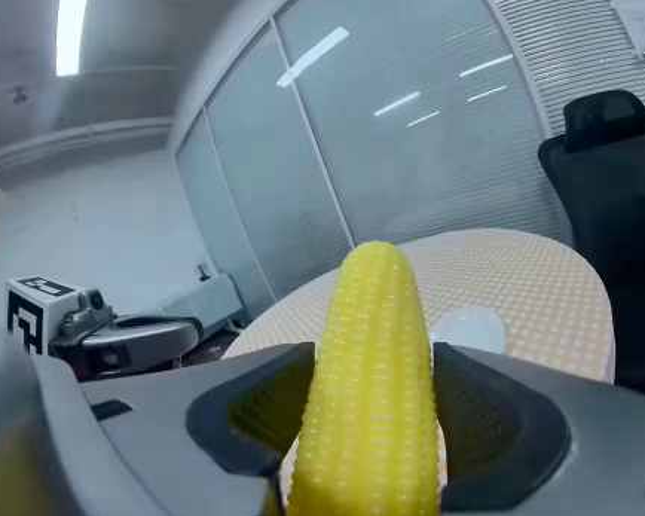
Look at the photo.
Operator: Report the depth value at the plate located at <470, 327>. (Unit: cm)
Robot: About 30.7 centimeters.
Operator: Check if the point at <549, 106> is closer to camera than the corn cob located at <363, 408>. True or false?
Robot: false
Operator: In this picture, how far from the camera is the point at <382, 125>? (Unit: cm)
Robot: Roughly 92.0 centimeters from the viewpoint.
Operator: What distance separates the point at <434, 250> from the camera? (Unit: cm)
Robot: The depth is 72.4 centimeters.
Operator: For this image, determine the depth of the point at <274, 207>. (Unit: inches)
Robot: I'd say 63.6 inches.
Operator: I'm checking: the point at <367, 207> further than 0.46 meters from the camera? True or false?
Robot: true
